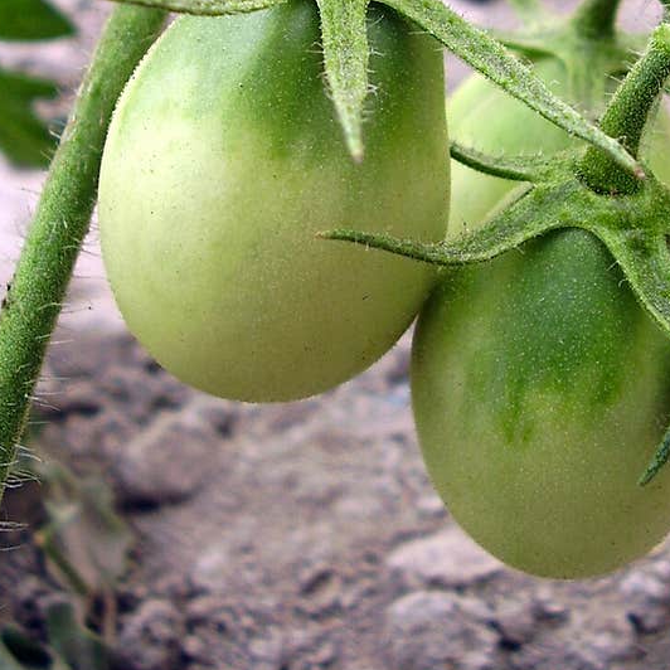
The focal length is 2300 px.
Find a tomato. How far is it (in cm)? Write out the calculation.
Location: (271, 199)
Edge pixels: (221, 393), (315, 5)
Size in pixels = sqrt((315 - 221)^2 + (393 - 5)^2) = 399 px
True size: about 5.2 cm
Depth = focal length * true size / size in pixels = 2300 * 5.2 / 399 = 30.0 cm
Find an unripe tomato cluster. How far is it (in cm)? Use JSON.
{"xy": [334, 307], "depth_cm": 30.1}
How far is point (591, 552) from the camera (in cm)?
31.5
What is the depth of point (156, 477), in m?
0.434
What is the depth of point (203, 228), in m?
0.295
